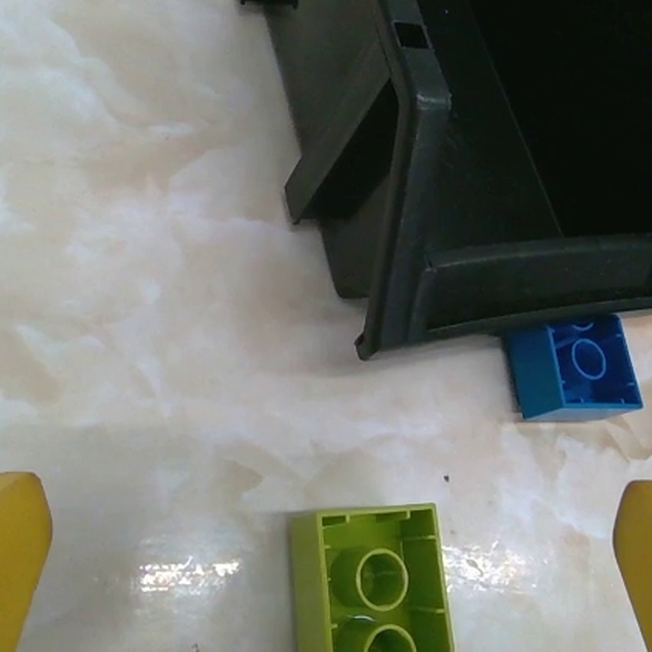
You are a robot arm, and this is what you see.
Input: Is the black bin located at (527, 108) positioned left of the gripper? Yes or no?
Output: no
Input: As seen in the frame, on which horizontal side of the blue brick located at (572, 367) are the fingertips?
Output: left
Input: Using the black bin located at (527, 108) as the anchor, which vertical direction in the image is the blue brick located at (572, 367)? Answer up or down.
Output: down
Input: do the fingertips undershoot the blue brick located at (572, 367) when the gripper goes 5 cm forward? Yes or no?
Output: yes
